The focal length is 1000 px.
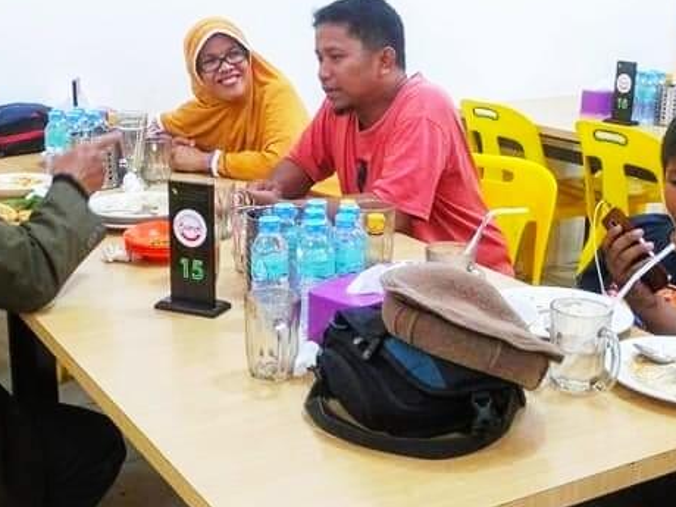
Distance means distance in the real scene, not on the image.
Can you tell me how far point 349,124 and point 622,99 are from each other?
5.82 ft

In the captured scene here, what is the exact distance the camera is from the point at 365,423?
1130 millimetres

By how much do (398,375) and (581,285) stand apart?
3.14 ft

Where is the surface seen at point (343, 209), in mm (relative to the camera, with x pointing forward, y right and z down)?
(1670, 8, -73)

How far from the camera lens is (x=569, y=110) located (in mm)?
4137

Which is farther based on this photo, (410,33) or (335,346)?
(410,33)

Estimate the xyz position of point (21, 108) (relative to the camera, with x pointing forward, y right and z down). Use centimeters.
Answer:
(315, -101, -46)

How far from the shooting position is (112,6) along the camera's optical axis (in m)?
3.44

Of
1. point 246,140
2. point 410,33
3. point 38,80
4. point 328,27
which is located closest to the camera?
point 328,27

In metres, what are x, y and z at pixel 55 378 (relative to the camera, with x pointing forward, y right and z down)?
(1.96, -0.56, 0.25)

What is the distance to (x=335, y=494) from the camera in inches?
40.4

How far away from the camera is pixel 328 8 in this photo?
2258mm

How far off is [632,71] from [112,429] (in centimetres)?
260

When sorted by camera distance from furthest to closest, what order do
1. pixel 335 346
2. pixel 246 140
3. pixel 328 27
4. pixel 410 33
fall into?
pixel 410 33
pixel 246 140
pixel 328 27
pixel 335 346

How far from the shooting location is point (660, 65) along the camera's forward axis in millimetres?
4972

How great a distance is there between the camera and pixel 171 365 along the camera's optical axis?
1.35 metres

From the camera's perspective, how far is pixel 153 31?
11.6 feet

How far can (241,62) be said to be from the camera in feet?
8.98

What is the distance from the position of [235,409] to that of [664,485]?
1.76ft

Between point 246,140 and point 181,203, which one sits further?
point 246,140

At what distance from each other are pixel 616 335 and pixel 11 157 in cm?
215

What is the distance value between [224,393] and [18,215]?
94 centimetres
